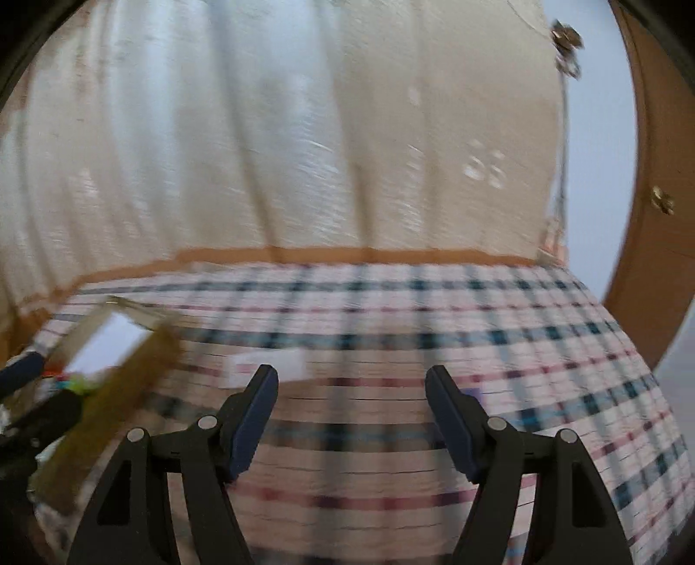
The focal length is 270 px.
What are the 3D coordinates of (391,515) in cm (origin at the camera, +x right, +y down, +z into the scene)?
(2.7, 14.3, 13.3)

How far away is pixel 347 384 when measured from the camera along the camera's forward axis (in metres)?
0.230

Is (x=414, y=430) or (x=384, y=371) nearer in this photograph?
(x=414, y=430)

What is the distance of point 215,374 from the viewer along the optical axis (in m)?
0.243

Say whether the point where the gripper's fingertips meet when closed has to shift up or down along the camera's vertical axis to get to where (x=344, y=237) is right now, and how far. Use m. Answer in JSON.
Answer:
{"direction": "up", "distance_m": 0.128}

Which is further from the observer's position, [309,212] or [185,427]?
[309,212]

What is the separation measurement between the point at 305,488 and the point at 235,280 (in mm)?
329

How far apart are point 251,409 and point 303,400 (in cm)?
14.3

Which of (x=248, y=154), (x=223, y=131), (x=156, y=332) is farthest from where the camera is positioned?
(x=248, y=154)

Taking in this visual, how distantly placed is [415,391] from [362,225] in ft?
0.826

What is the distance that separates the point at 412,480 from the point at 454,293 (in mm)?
248

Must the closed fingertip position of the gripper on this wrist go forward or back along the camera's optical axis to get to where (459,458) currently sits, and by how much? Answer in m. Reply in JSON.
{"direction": "back", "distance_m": 0.060}

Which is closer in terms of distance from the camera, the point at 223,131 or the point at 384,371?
the point at 384,371

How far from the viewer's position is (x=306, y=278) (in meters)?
0.388

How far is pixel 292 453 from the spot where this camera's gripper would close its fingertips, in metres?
0.104

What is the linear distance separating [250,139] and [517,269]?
459mm

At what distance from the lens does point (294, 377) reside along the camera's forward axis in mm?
209

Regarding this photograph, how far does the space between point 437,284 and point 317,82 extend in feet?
1.035

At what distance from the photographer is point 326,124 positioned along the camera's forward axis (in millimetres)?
285

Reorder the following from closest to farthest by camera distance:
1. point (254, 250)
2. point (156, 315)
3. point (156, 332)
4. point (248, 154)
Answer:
point (156, 332) → point (156, 315) → point (248, 154) → point (254, 250)

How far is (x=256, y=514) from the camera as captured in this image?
0.432ft

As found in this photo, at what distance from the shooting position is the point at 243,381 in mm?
204

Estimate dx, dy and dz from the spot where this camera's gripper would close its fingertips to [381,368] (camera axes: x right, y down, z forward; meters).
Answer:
(0.028, 0.029, 0.115)

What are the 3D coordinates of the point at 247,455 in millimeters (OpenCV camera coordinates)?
(-33, 51, 71)

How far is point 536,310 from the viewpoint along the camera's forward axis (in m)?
0.295

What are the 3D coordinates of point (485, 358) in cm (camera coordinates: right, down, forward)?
(13.7, 6.0, 24.2)

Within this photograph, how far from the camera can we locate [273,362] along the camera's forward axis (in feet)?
0.729
